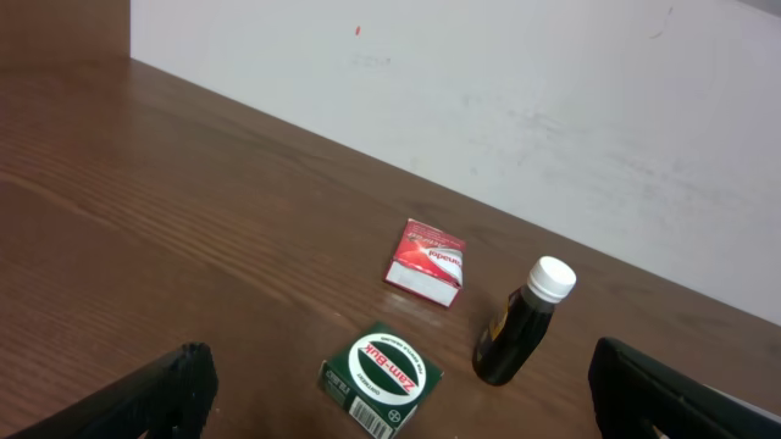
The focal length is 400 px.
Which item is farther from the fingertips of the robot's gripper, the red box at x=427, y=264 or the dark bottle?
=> The red box.
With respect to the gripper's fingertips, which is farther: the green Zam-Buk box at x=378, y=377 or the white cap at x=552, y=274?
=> The white cap.
